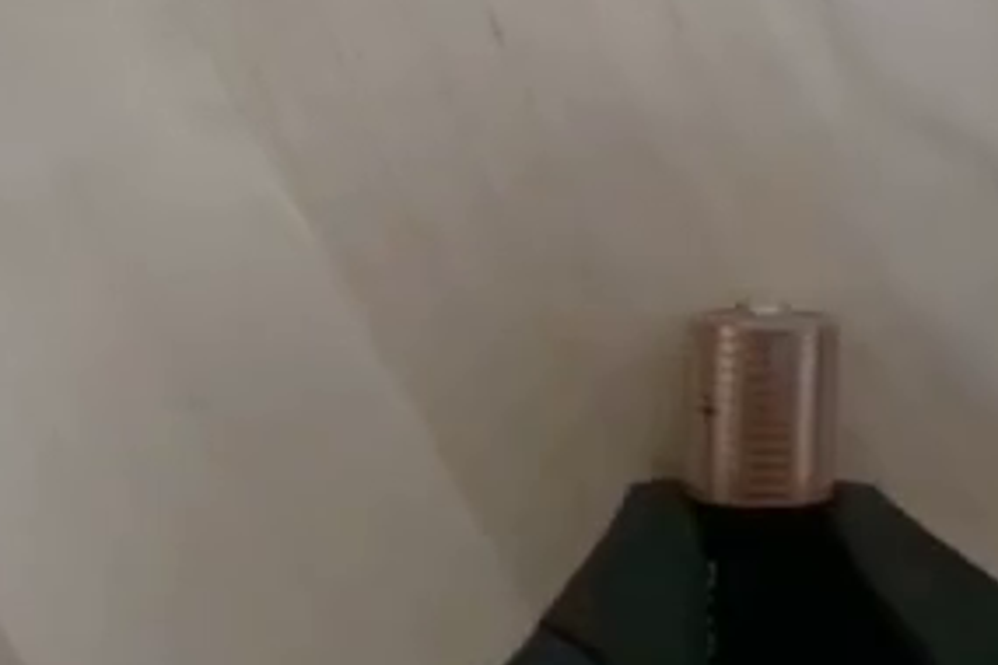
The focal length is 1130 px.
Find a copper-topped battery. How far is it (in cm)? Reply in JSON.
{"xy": [761, 411], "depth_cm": 9.4}
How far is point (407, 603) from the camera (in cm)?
10.0
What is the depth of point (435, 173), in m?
0.10
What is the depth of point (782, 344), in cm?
9.4
